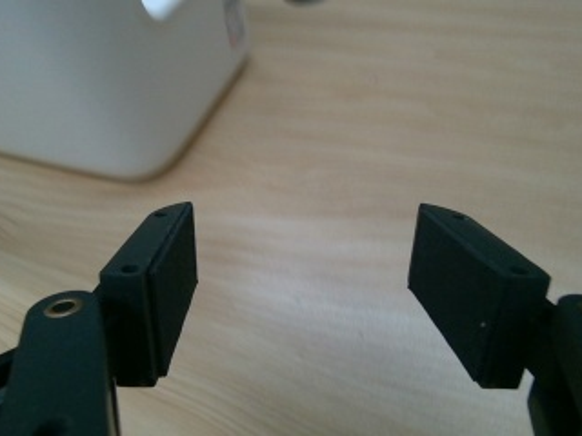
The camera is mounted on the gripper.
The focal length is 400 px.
**Question:** The point at (140, 151) vs the point at (271, 384), which is nearer the lens?
**Answer:** point at (271, 384)

**Question:** Determine the distance from the point at (271, 384) to the bin at (59, 82). (Unit: cm) Digits only.
**Answer:** 17.4

**Question:** Which sits closer to the camera, the point at (28, 402) or the bin at (59, 82), in this frame?
**Answer:** point at (28, 402)

**Question:** Which is more close to camera, the point at (17, 37) or the point at (559, 191)?
**Answer:** point at (17, 37)

